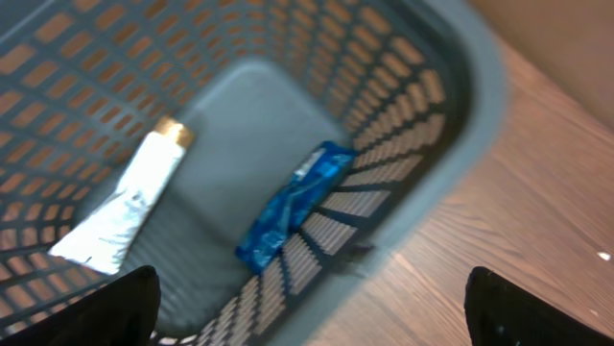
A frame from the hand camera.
### To end up at the white packet @ (94, 245), should the basket @ (282, 75) be nudged left or right?
Left.

### I need the image direction: is the white packet @ (94, 245) up or down from the basket @ (282, 75) in this shot?
Down.

### Will the fingertips go beyond the basket @ (282, 75) if the gripper is pushed forward 900 millimeters?
Yes.

